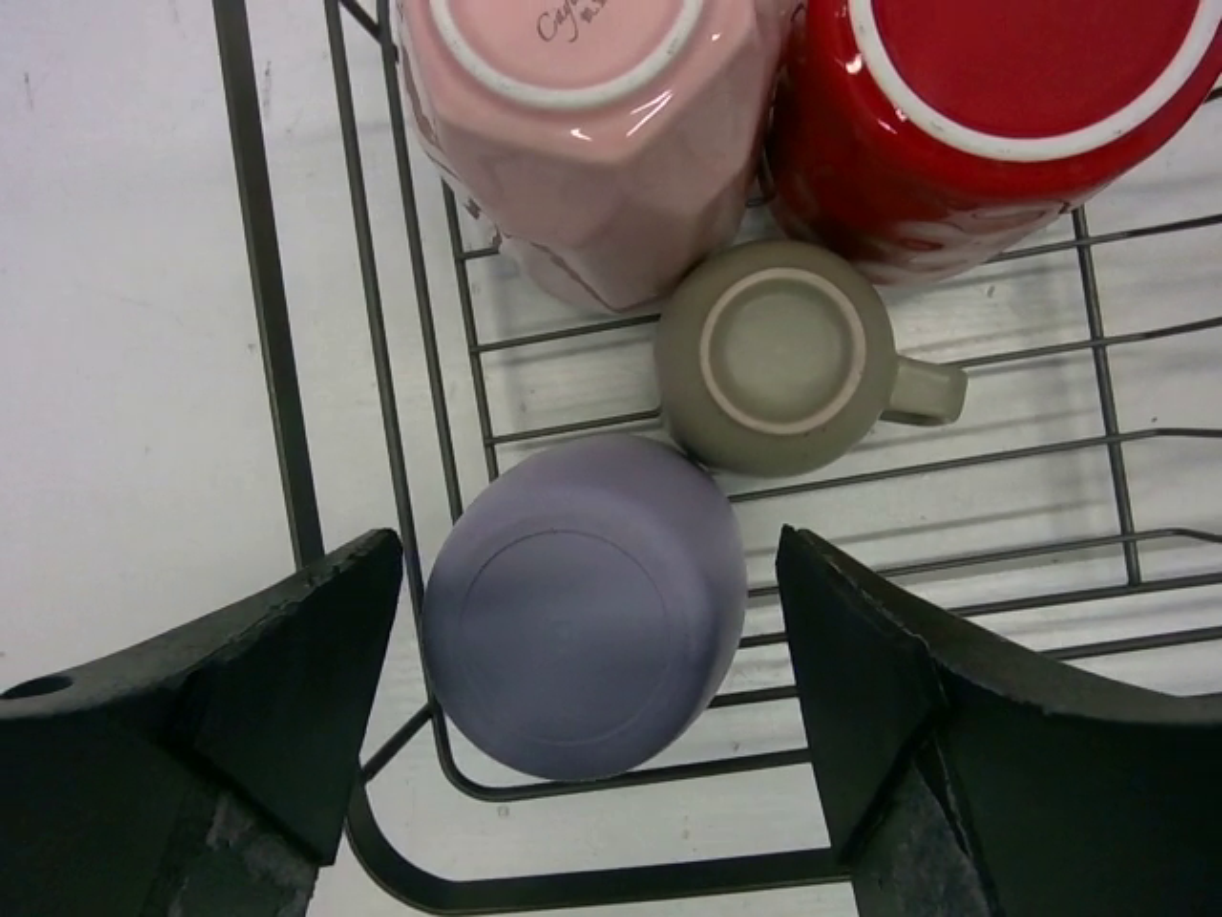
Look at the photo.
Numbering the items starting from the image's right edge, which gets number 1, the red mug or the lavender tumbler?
the red mug
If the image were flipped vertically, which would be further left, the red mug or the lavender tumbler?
the lavender tumbler
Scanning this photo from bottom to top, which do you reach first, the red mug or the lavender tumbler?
the lavender tumbler
